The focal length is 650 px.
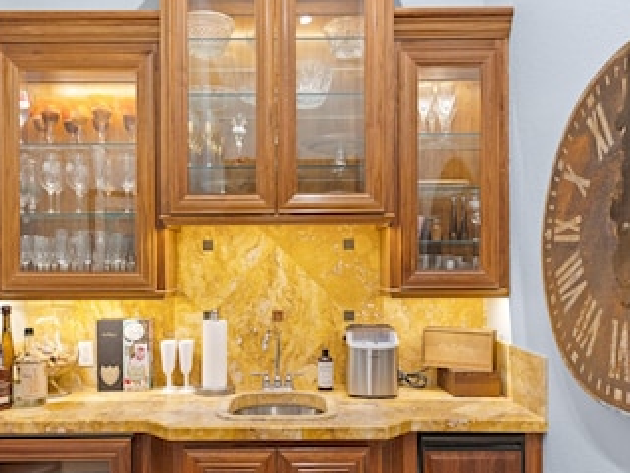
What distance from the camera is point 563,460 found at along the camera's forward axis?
2306 mm

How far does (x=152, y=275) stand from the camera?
2.75 m

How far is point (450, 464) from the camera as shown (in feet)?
8.14

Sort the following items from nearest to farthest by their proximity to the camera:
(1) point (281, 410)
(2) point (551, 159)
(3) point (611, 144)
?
(3) point (611, 144) → (2) point (551, 159) → (1) point (281, 410)

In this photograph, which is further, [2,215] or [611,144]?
[2,215]

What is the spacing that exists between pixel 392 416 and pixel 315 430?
0.34 metres

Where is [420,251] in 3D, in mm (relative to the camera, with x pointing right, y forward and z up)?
(440, 2818, -69)

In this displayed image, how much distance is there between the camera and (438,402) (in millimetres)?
2717

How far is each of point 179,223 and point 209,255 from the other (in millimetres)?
455

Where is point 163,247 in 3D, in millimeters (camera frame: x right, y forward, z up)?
(-660, 2798, -51)

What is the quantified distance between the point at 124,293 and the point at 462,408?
1474 millimetres

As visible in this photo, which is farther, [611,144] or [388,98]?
[388,98]

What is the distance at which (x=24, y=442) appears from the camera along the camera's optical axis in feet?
7.77

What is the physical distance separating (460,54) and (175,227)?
1.42 m

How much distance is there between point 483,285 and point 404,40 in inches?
42.3

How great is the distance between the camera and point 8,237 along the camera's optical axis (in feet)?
8.79

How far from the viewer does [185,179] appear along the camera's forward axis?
8.68ft

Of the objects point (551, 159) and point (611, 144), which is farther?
point (551, 159)

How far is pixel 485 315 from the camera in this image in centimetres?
308

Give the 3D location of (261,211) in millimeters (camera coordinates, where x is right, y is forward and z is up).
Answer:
(-224, 2662, 97)

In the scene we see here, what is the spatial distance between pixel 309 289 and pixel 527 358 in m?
1.01

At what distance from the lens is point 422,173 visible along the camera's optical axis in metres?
2.83

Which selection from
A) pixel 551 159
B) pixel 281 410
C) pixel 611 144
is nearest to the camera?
pixel 611 144
